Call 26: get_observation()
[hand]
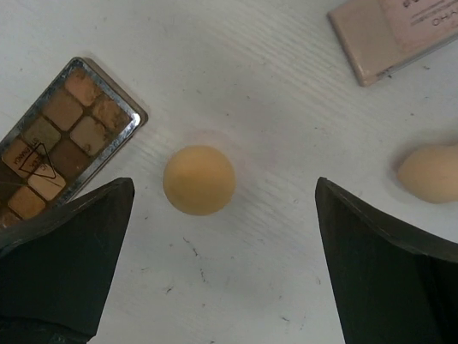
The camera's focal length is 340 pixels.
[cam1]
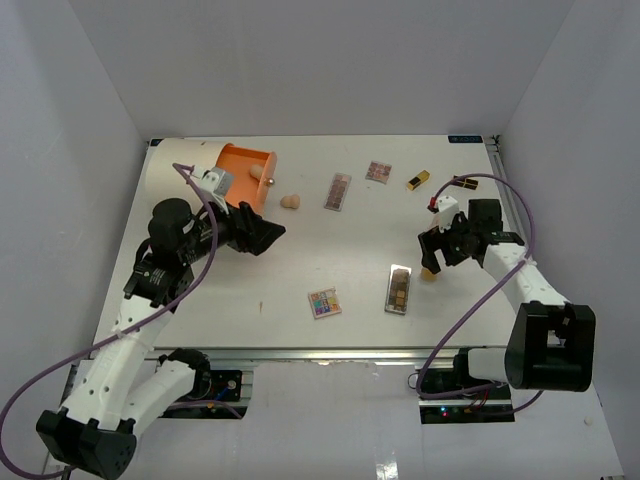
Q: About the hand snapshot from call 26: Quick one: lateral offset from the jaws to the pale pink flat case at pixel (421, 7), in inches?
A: right 4.1 in
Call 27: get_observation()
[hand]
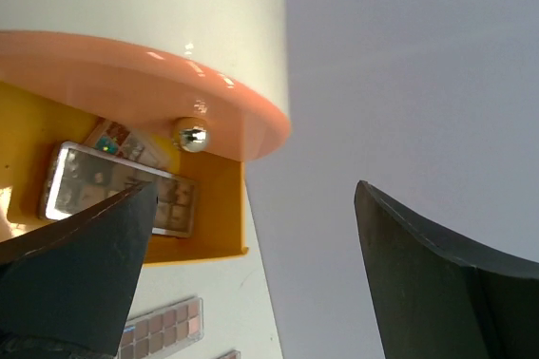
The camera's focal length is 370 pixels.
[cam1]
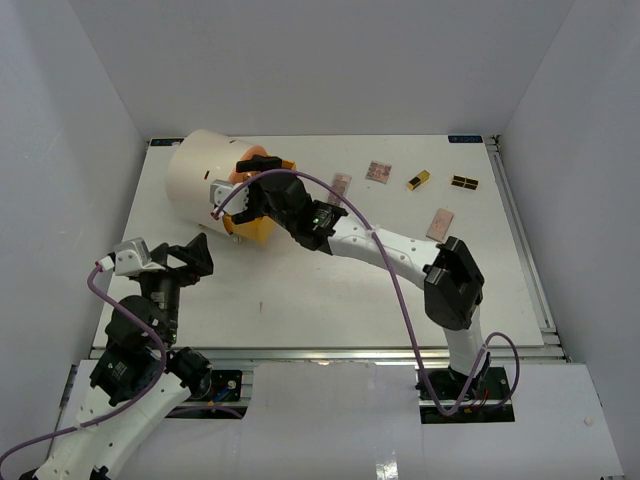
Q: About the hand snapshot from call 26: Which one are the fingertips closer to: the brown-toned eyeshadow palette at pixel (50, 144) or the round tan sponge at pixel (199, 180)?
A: the round tan sponge
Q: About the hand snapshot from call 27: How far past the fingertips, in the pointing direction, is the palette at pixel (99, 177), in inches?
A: 2.6 in
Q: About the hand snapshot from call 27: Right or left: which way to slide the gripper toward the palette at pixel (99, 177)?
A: left
